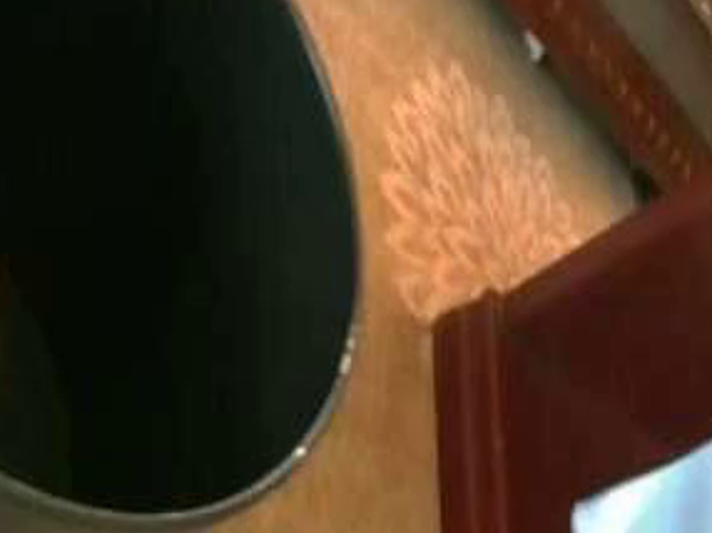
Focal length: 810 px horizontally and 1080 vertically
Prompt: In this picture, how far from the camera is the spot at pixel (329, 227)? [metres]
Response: 0.369 metres

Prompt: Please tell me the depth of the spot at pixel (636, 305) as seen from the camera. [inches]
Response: 26.3 inches

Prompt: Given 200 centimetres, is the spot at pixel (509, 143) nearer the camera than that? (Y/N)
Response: Y

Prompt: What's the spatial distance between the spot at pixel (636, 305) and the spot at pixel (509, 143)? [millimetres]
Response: 397 millimetres

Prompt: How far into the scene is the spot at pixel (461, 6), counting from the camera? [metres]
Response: 1.048 metres

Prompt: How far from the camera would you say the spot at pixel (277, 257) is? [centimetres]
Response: 39.1 centimetres

